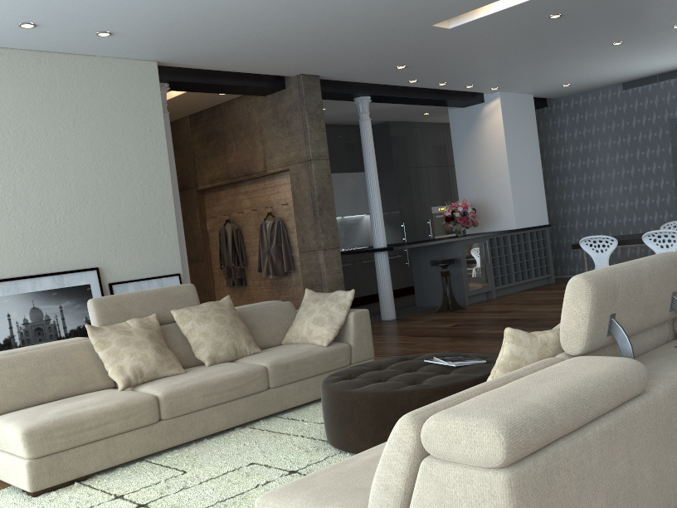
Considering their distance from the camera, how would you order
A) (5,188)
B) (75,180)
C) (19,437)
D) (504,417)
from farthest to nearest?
(75,180) → (5,188) → (19,437) → (504,417)

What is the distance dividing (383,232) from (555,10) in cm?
371

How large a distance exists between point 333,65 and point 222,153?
7.19ft

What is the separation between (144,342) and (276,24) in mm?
2977

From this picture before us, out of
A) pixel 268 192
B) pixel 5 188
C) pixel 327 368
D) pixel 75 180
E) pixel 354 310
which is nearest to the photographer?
pixel 327 368

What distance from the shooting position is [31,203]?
6.09 meters

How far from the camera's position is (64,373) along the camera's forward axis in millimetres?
4530

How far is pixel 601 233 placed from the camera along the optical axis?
11784mm

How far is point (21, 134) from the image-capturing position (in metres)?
6.08

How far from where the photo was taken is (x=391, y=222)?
1266cm

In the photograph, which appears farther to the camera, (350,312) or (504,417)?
(350,312)

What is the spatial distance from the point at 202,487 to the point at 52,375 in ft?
4.59

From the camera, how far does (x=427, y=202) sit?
13.0 m

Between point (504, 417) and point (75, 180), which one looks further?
point (75, 180)

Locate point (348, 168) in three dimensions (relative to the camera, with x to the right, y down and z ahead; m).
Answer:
(0.16, -1.43, 12.30)

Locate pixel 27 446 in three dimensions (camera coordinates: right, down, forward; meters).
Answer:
(-1.57, 0.97, 3.83)

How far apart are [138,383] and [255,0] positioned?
2919 mm

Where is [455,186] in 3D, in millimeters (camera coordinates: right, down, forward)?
(2184, -1258, 13580)

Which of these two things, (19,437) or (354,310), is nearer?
(19,437)

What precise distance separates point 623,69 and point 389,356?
6.01 meters

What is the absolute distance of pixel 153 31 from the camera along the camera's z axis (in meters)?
6.03

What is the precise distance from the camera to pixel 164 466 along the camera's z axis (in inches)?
162

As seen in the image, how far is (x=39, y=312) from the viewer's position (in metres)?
6.02
